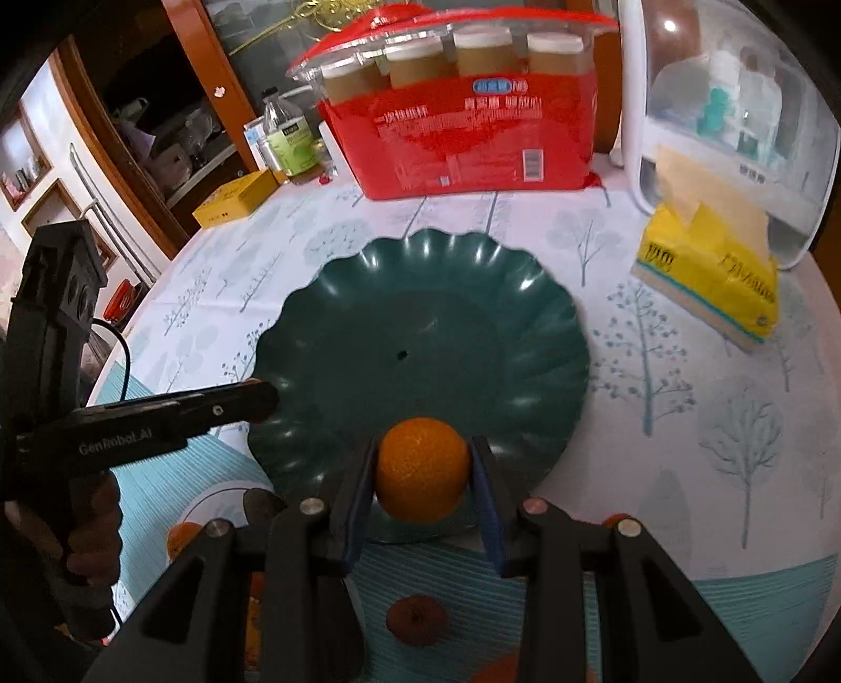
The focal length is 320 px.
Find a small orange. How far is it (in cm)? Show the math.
Pixel: (424, 461)
Opposite edges: (377, 465), (467, 476)
Size in pixels = sqrt((467 - 377)**2 + (476 - 465)**2) = 91 px
True size ~ 3.0 cm
Depth = focal length * true size / size in pixels = 320 * 3.0 / 91 = 10.5 cm
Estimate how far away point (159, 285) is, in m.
0.456
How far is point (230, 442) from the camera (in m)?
0.230
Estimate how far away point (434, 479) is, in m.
0.095
